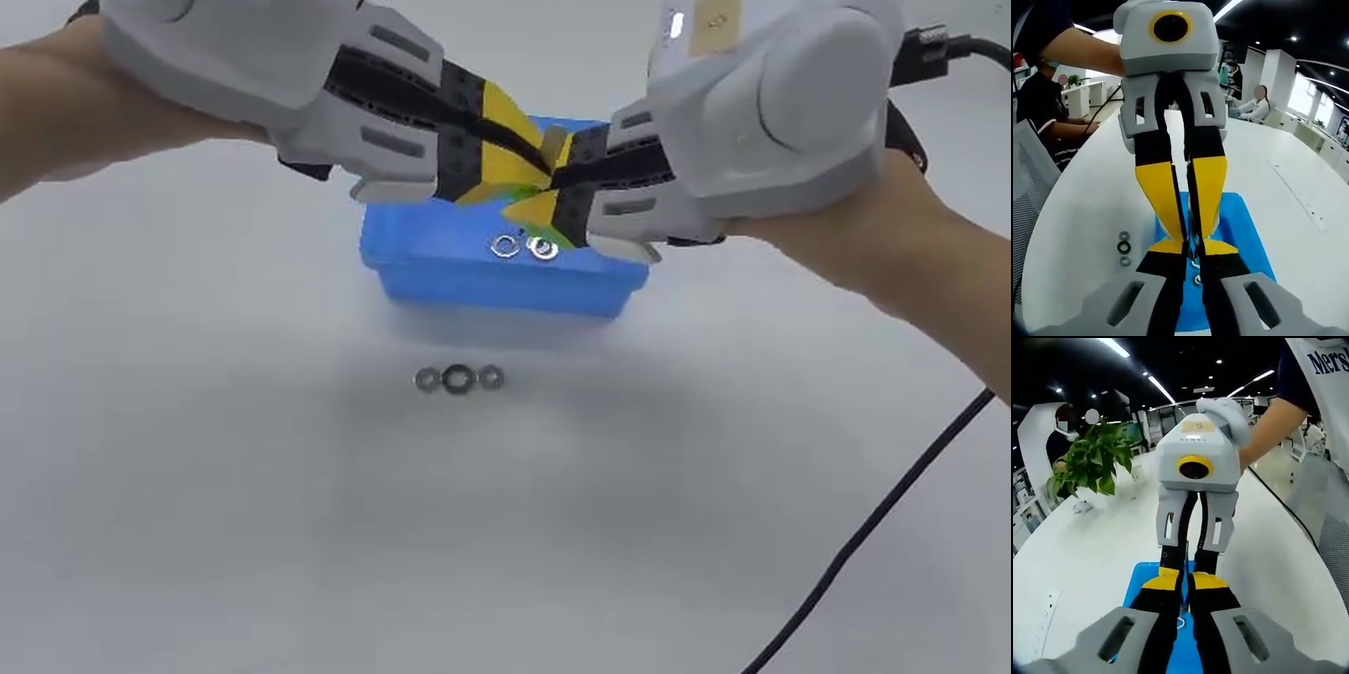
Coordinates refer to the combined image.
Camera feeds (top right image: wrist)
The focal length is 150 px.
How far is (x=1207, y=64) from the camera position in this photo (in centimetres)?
10.3

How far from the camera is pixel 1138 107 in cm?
10.3

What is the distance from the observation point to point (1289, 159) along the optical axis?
47.2 centimetres

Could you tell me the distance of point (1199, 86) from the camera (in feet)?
0.349

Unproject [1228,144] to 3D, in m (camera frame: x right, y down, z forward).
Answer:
(0.161, -0.081, 0.486)

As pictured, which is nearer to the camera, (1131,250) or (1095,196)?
(1131,250)

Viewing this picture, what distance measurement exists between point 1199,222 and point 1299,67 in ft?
18.345

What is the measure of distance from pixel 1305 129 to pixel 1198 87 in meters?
3.204

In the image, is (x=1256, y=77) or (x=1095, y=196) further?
(x=1256, y=77)

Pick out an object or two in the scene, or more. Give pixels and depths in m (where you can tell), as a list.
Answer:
- thin metal tweezers (1193, 245)
- table washers (1124, 246): 0.173 m
- container (1242, 232): 0.178 m

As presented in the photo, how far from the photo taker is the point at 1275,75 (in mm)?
2756

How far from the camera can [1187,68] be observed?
0.106 meters

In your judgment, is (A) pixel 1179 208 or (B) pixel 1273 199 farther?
(B) pixel 1273 199

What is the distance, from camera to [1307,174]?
1.316 feet

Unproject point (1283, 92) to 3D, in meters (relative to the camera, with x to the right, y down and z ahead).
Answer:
(2.803, -2.180, 3.011)

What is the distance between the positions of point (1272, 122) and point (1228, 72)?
2.511m

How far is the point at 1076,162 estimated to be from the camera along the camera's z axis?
0.998ft

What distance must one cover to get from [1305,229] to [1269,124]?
3.951m
